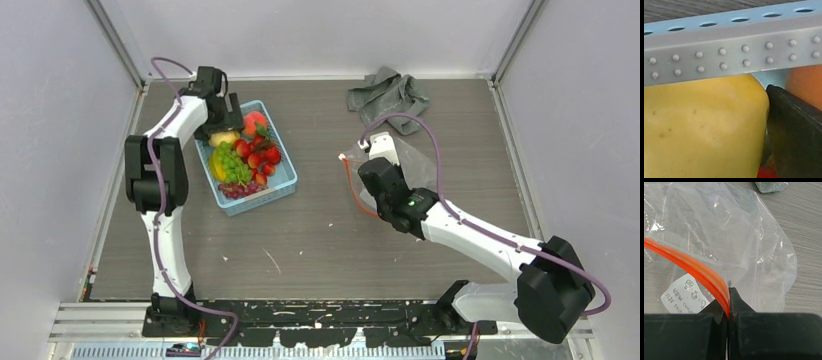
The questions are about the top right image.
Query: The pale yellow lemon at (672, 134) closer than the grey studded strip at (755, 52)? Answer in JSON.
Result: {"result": false}
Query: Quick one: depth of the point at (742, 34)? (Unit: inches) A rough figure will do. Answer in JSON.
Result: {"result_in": 3}
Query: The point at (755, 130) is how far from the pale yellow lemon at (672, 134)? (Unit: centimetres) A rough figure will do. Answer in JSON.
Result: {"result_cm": 3}
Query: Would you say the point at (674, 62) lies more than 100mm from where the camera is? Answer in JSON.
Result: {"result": false}
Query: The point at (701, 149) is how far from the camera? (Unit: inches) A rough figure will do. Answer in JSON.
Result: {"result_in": 5}
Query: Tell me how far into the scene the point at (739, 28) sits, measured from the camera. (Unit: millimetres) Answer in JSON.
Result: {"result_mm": 94}
